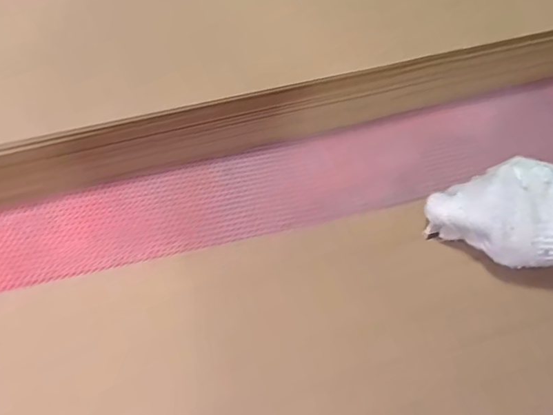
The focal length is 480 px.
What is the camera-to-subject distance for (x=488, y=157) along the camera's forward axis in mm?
516

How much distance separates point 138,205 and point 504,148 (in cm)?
39.0

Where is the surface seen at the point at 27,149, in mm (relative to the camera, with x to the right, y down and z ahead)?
(-241, -56, 440)

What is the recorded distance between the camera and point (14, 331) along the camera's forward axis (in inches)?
16.60

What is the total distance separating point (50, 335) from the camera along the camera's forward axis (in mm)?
442

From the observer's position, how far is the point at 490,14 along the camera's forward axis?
0.521m

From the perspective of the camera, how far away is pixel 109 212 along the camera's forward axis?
458mm

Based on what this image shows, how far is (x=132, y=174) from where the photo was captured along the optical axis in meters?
0.475

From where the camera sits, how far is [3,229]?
17.28 inches

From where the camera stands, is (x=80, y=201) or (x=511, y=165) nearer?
(x=511, y=165)

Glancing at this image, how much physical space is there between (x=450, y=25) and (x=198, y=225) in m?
0.340

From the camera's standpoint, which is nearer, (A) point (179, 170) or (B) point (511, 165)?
(B) point (511, 165)

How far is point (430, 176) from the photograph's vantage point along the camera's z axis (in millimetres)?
498

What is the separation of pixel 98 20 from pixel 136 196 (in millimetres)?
193

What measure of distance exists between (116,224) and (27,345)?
0.431 feet

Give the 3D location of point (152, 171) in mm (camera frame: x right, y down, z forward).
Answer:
(-128, -38, 479)

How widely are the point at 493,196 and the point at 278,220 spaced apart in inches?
7.42

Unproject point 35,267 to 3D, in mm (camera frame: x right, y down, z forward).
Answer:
(-221, 53, 427)

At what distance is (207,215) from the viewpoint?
0.466m

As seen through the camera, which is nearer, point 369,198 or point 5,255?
point 5,255

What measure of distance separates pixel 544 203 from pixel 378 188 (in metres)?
0.149
